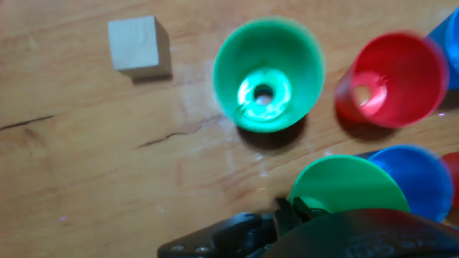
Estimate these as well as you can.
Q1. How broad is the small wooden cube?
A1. 6 cm.

